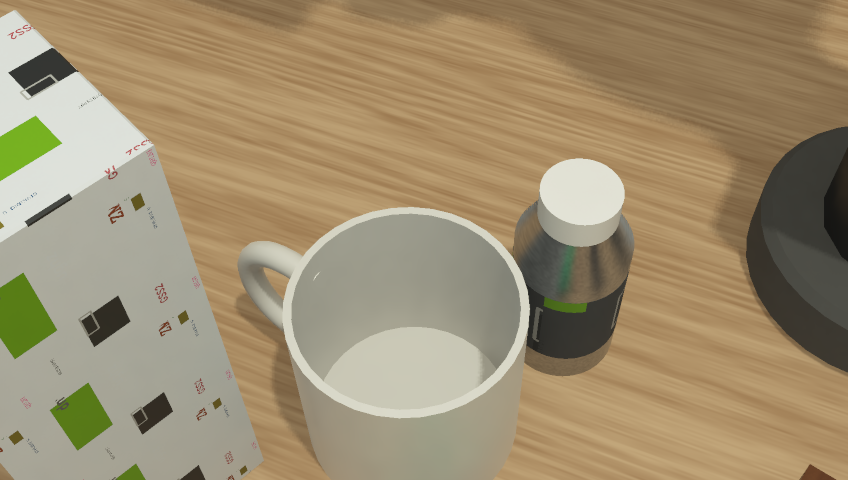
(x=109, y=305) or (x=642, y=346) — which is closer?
(x=109, y=305)

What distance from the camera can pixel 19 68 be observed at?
0.919ft

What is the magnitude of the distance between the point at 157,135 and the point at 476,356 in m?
0.200

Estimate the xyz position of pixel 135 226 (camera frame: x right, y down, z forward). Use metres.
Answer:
(-0.076, -0.004, 0.279)

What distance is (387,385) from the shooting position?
0.436 meters

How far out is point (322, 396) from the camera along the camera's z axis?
0.349 m

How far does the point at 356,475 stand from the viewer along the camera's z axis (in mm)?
390

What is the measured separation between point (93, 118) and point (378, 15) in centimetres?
31.9

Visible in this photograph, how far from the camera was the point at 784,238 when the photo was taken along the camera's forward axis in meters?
0.437

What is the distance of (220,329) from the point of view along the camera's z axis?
18.04 inches

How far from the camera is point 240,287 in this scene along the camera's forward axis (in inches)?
18.53

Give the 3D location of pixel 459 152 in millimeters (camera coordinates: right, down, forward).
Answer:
(17, -42, 513)

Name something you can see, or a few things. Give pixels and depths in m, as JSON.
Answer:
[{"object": "mug", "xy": [401, 343], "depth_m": 0.448}]

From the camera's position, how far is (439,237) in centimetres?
39.6

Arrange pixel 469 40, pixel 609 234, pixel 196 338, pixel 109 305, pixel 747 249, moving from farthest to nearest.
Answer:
1. pixel 469 40
2. pixel 747 249
3. pixel 609 234
4. pixel 196 338
5. pixel 109 305

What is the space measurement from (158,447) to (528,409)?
5.99 inches

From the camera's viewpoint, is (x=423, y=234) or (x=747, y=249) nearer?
(x=423, y=234)

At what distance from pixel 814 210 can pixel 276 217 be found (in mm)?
237
